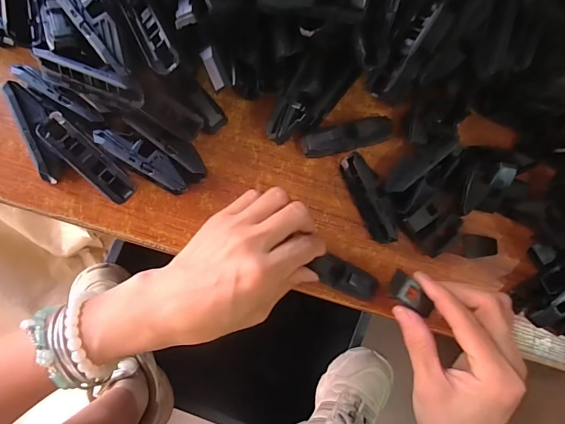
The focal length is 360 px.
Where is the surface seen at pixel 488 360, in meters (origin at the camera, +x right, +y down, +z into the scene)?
(0.124, 0.090, 0.222)

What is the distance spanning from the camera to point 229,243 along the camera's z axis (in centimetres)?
21.6

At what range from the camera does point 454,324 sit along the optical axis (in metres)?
0.236

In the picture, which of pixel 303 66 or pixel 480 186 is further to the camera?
pixel 480 186

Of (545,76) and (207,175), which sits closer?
(207,175)

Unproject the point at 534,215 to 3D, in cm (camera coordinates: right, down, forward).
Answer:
(19.9, 0.3, 29.2)

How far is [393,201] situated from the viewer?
0.916ft

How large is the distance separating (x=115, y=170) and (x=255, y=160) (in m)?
0.103

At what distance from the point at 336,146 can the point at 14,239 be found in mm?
771

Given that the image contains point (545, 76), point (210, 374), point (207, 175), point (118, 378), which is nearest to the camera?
point (207, 175)

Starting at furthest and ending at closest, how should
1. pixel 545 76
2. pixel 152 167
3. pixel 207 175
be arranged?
pixel 545 76, pixel 207 175, pixel 152 167

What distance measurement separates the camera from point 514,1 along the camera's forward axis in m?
0.269

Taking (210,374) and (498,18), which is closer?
(498,18)

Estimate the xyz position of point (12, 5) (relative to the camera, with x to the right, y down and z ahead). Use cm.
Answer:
(-18.2, -13.9, 23.1)

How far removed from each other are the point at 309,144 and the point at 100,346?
0.198m

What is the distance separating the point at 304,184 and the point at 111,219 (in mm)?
148

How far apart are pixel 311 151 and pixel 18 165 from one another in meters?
0.216

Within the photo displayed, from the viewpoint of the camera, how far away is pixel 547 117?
297mm

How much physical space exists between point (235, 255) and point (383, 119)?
0.161 m

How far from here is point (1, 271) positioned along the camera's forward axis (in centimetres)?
72.3

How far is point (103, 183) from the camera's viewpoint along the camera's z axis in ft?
0.800

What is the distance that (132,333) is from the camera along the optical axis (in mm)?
215

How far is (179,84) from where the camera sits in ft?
0.825
